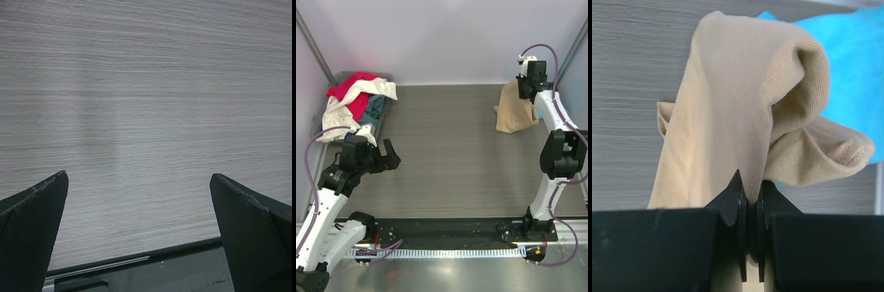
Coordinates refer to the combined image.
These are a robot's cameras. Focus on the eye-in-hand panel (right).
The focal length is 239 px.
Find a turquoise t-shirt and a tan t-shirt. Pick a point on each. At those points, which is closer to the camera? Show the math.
Turquoise t-shirt: pixel (860, 85), depth ≈ 32.4 cm
Tan t-shirt: pixel (732, 115), depth ≈ 11.2 cm
Comparison: 11.2 < 32.4
Closer: tan t-shirt
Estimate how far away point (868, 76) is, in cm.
32.9
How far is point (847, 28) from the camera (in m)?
0.316
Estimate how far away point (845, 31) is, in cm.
31.6
